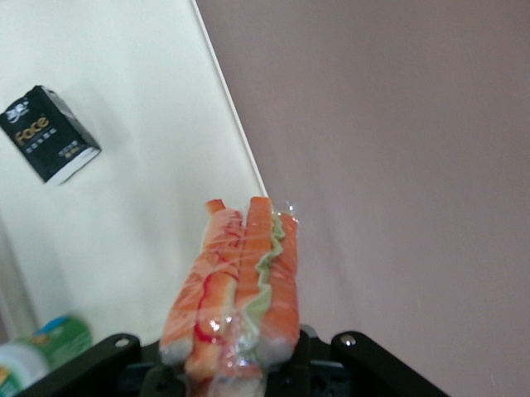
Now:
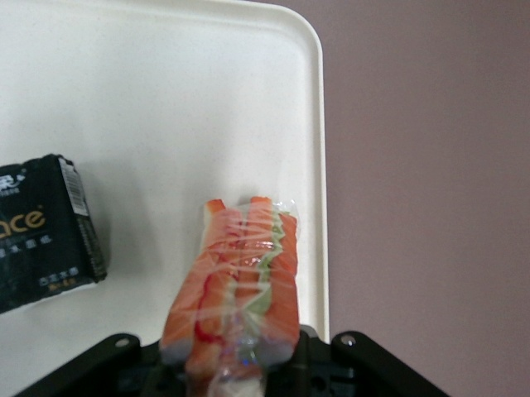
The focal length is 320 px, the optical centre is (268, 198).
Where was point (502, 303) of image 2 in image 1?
[381, 80]
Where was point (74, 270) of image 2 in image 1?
[74, 142]
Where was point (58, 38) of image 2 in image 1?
[13, 21]
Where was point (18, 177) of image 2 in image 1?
[24, 103]
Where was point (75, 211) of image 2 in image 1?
[63, 112]
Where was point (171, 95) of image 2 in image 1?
[94, 29]
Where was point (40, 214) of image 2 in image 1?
[44, 118]
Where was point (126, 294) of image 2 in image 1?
[116, 158]
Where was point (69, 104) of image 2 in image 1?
[38, 60]
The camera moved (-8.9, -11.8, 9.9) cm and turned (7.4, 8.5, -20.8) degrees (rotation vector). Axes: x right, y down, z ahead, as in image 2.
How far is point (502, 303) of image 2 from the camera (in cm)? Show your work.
Match in image 1: (381, 80)
Lens distortion: small
With the camera's turn undone = (381, 80) rotated by (-7.4, -8.5, 20.8) degrees = (353, 164)
Parallax in x = 353 - 502 = -149 px
Pixels from centre = 353 - 268 = 85 px
Depth = (focal length × move right - pixels from centre × move ahead) / parallax = (320 × (-8.9) - 85 × 9.9) / (-149) = (-2848 - 841.5) / (-149) = -3689.5 / (-149) = 24.8 cm
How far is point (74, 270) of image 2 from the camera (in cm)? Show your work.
Match in image 1: (74, 142)
Lens distortion: small
With the camera's turn undone = (74, 142) rotated by (-7.4, -8.5, 20.8) degrees = (39, 101)
Parallax in y = 101 - 270 = -169 px
Pixels from centre = 101 - 198 = -97 px
Depth = (focal length × move down - pixels from centre × move ahead) / parallax = (320 × (-11.8) - (-97) × 9.9) / (-169) = (-3776 - (-960.3)) / (-169) = -2815.7 / (-169) = 16.7 cm
